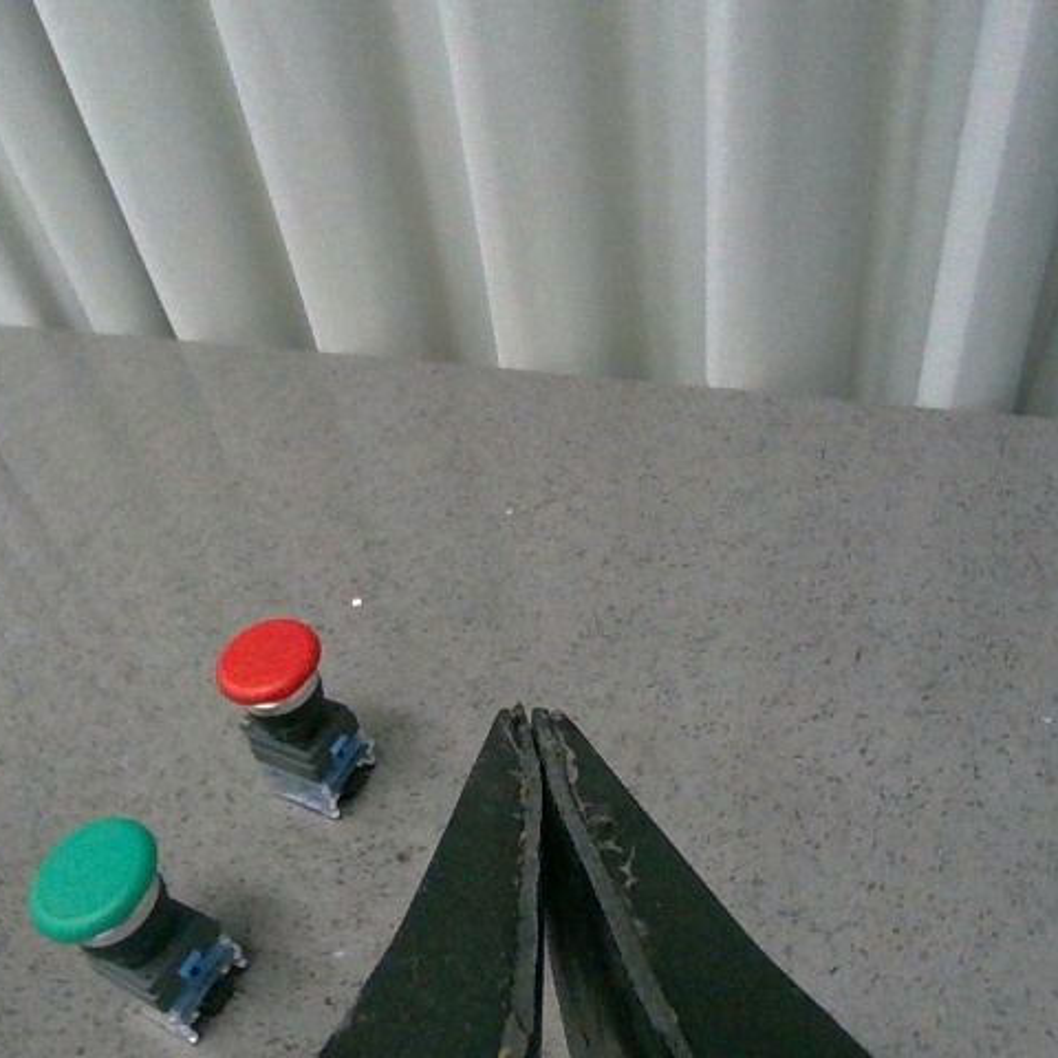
**Seen from the camera, does reaching the red-capped push-button at <267, 662> from its right put the hand between the green-capped push-button at <98, 876> and the red-capped push-button at <267, 662>?**
no

**Seen through the back of a slide of this image, which side holds the red-capped push-button at <267, 662>, left or right?**
right

**Which way does the green-capped push-button at <98, 876> travel if it's shoved inward, toward the photo's middle, right or left?**
right

